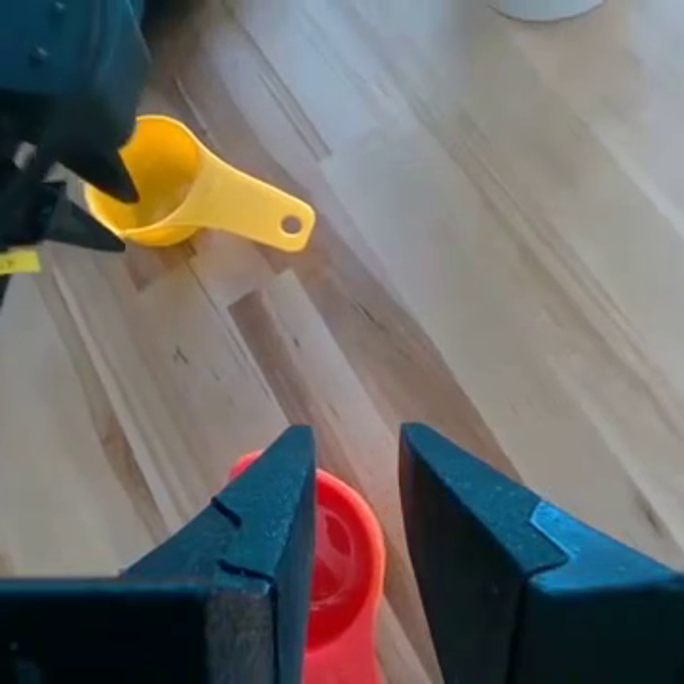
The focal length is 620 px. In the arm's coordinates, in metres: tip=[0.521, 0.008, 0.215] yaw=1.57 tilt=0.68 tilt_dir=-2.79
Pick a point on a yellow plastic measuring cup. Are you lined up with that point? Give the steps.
Yellow plastic measuring cup: pixel (198, 192)
Where the gripper would land if lowered vertically: (444, 492)
Error right in the image ≈ -0.118 m
Error up in the image ≈ 0.157 m
Image right, in the arm's axes = (cos(yaw), sin(yaw)) = (cos(1.57), sin(1.57)) = (0.001, 1.000)
Image up, in the arm's axes = (-sin(yaw), cos(yaw)) = (-1.000, 0.001)
Move = error right × image right + error up × image up = -0.118 × (0.001, 1.000) + 0.157 × (-1.000, 0.001) = (-0.157, -0.118) m
Goal = tip + move = (0.521, 0.008) + (-0.157, -0.118) = (0.364, -0.110) m
Distance to move = √((-0.157)² + (-0.118)²) = 0.196 m
Lined up (within 0.02 m)? 0.196 ≥ 0.02, so no
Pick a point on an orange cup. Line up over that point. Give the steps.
Orange cup: pixel (350, 544)
Where the gripper would land if lowered vertically: (444, 492)
Error right in the image ≈ -0.039 m
Error up in the image ≈ -0.024 m
Image right, in the arm's axes = (cos(yaw), sin(yaw)) = (cos(1.57), sin(1.57)) = (0.001, 1.000)
Image up, in the arm's axes = (-sin(yaw), cos(yaw)) = (-1.000, 0.001)
Move = error right × image right + error up × image up = -0.039 × (0.001, 1.000) + (-0.024) × (-1.000, 0.001) = (0.024, -0.039) m
Goal = tip + move = (0.521, 0.008) + (0.024, -0.039) = (0.545, -0.031) m
Distance to move = √(0.024² + (-0.039)²) = 0.046 m
Lined up to begin with (within 0.02 m)? 0.046 ≥ 0.02, so no
